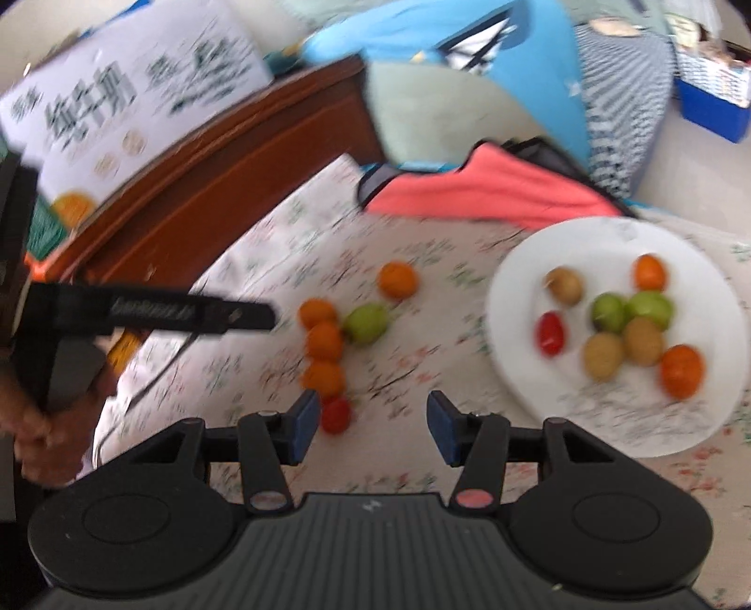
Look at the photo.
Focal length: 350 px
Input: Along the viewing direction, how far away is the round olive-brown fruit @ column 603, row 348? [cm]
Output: 16.6 cm
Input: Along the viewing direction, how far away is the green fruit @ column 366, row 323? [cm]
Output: 25.4 cm
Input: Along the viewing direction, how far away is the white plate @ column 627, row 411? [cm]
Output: 15.4 cm
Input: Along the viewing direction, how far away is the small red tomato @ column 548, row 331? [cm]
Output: 19.5 cm
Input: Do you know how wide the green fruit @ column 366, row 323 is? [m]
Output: 0.036 m
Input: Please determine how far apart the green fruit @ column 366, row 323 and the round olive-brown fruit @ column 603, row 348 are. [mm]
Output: 162 mm
